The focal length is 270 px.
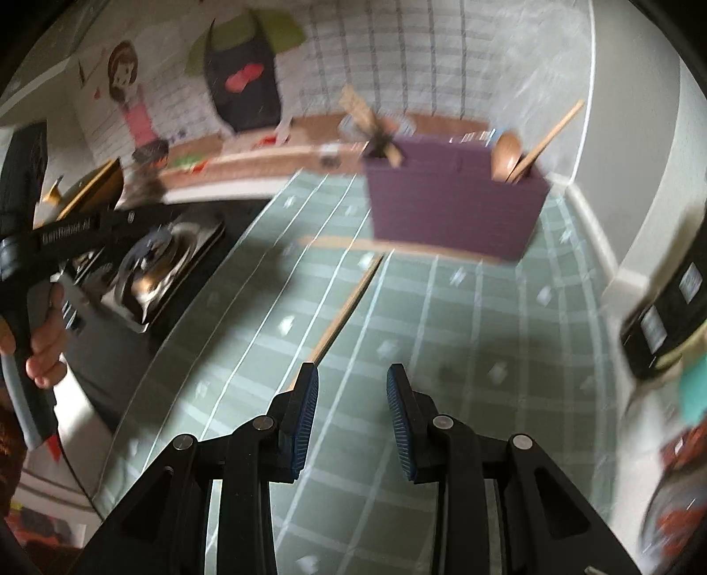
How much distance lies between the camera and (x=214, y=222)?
1.195 ft

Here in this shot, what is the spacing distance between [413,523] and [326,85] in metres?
0.512

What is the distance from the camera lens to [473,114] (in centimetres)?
28.2

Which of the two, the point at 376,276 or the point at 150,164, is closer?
the point at 376,276

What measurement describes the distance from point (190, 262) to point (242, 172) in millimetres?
258

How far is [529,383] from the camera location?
0.187m

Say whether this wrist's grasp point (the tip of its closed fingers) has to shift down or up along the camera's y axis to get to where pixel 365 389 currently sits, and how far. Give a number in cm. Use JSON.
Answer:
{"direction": "down", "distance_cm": 3.3}

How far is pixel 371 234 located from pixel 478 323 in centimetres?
16.6

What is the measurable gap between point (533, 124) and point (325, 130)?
0.318 m

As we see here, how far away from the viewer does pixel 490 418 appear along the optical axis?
0.177 meters

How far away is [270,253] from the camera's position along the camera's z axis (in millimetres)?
323

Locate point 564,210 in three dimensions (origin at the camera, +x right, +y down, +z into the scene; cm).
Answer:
(29.7, -12.7, 28.0)

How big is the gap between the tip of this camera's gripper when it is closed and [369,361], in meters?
0.096

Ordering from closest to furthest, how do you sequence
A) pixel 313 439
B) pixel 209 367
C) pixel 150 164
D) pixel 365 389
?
1. pixel 313 439
2. pixel 365 389
3. pixel 209 367
4. pixel 150 164

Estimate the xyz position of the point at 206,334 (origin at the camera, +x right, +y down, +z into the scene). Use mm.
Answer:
(-154, 34, 256)

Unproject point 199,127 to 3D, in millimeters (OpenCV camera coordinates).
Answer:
(-320, -364, 418)

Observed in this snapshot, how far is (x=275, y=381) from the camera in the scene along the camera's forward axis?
22.0cm

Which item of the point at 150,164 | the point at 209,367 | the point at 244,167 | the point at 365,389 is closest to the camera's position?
the point at 365,389

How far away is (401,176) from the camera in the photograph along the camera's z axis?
229mm

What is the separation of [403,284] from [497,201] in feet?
0.410

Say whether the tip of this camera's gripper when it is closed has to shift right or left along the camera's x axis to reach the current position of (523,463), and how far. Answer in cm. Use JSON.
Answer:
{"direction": "right", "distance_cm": 4.5}

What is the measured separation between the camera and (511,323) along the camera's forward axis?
22.5cm

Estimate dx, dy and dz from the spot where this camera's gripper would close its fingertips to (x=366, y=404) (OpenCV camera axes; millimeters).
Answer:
(9, 43, 71)

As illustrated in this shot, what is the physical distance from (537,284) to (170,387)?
1.300 feet

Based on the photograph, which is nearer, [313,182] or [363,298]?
[363,298]

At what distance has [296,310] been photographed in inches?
10.49

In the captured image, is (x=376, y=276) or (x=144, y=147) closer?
(x=376, y=276)
